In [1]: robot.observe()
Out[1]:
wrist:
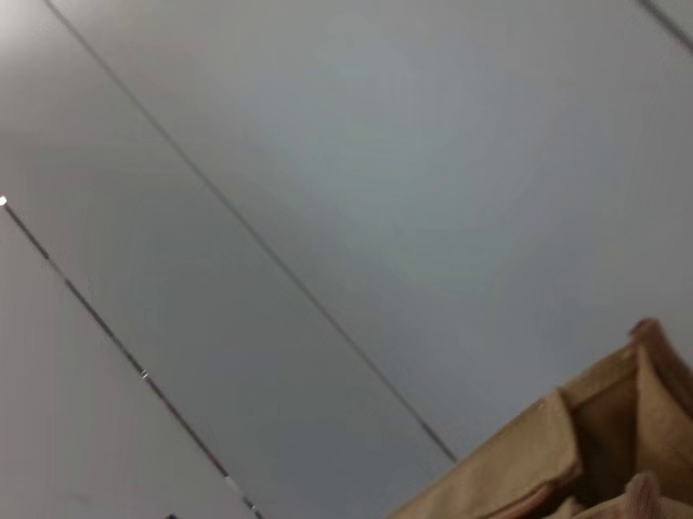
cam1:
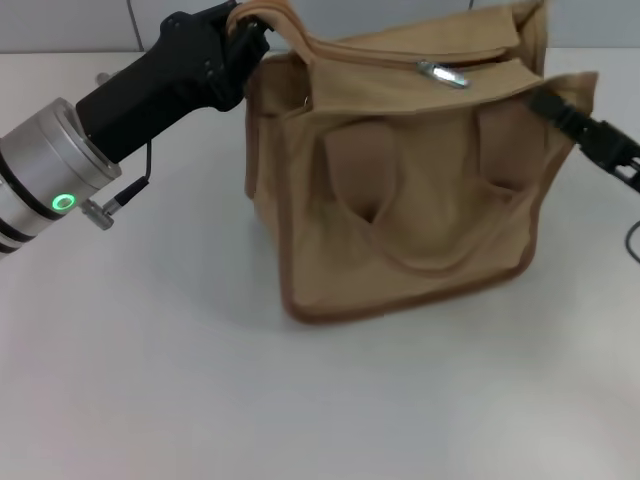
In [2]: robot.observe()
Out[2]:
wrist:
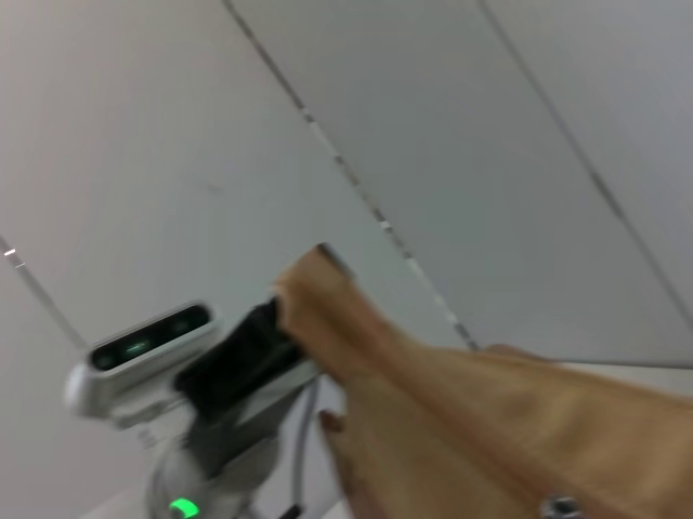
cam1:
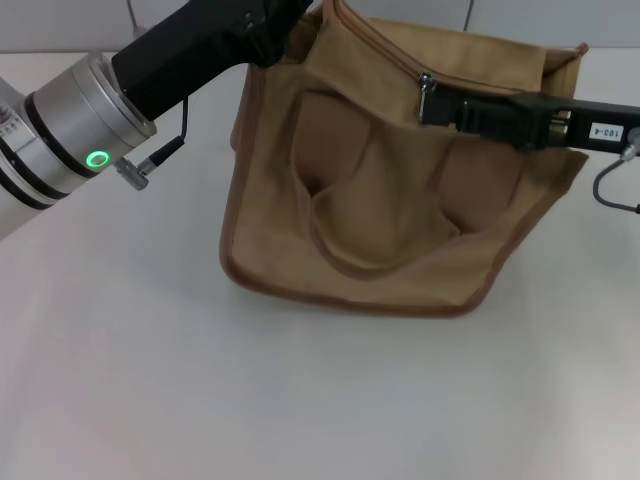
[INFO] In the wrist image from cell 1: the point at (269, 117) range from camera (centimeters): 68.2
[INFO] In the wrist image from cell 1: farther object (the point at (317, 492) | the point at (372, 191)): point at (317, 492)
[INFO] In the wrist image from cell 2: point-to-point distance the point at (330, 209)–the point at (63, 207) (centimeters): 34.1
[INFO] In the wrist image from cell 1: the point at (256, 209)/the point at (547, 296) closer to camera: point at (547, 296)
